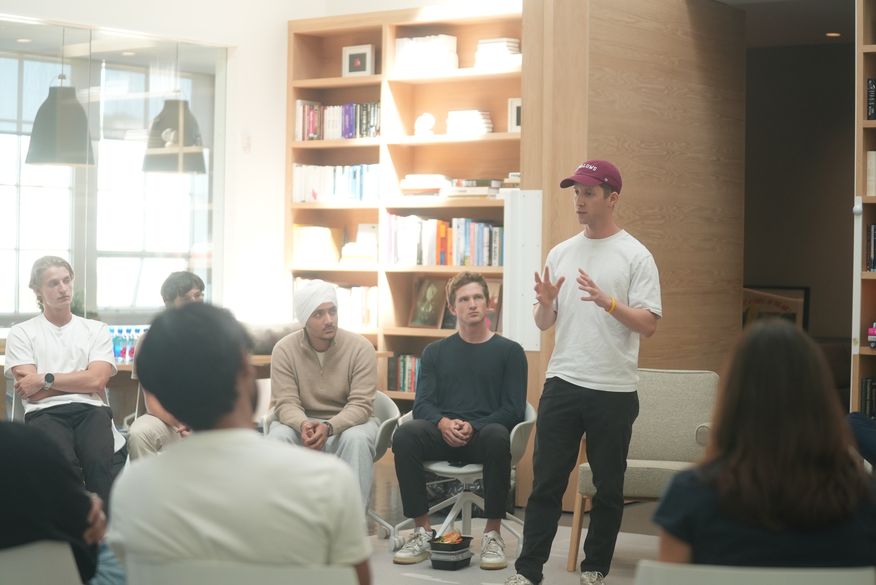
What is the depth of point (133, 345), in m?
10.109
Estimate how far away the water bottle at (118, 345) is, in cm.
1006.0
